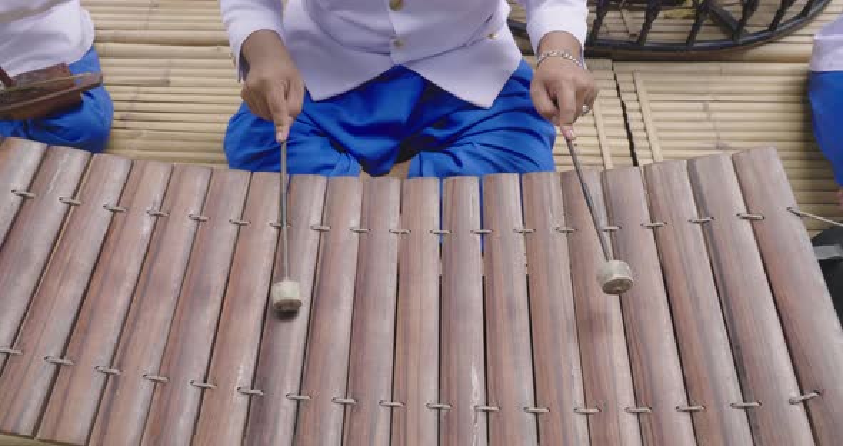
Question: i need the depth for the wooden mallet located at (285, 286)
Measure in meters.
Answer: Roughly 1.50 m from the viewpoint.

